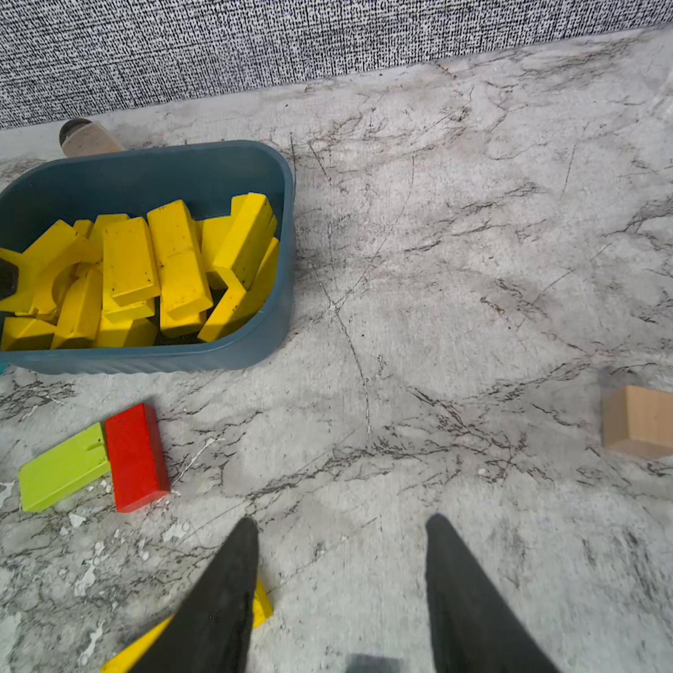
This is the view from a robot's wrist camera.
If the two objects switched spots, which would shift right in the camera's view, the pale wood cube @ (645, 422) or the lime-green wooden block @ (73, 464)?
A. the lime-green wooden block B. the pale wood cube
A
For someone facing the camera, would it be right to tell them the lime-green wooden block @ (73, 464) is on their right compared to the pale wood cube @ (645, 422)?
A. no B. yes
B
